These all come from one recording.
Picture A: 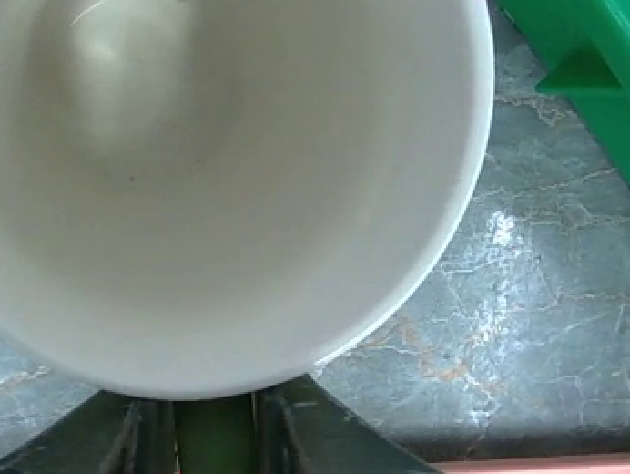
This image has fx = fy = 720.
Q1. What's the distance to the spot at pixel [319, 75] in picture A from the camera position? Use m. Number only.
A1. 0.137

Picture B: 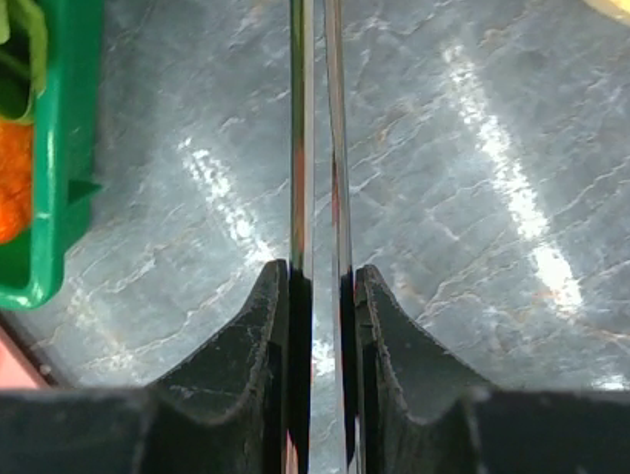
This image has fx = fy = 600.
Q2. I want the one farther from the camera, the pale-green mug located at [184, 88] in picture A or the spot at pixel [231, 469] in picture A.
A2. pale-green mug located at [184, 88] in picture A

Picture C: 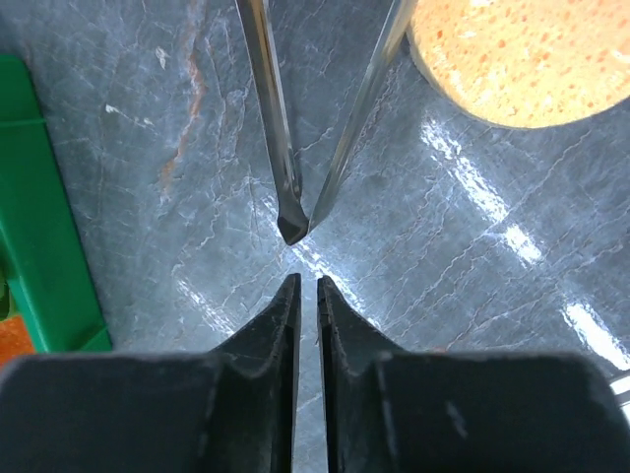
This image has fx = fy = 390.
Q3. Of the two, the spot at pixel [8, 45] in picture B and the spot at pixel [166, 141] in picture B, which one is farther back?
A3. spot at pixel [166, 141] in picture B

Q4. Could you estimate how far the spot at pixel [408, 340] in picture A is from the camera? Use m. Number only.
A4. 0.227

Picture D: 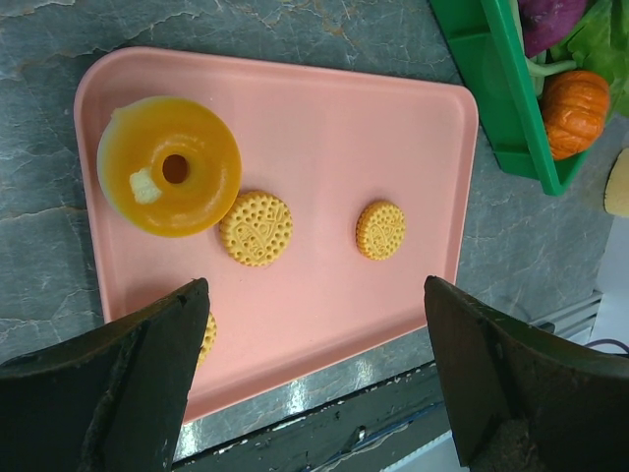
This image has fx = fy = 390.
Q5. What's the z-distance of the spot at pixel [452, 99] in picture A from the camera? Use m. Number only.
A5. 0.112

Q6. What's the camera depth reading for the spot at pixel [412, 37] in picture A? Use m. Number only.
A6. 0.116

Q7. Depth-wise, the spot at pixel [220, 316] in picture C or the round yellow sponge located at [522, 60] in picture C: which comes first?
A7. round yellow sponge located at [522, 60] in picture C

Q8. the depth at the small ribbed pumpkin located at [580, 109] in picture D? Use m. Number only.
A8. 0.322

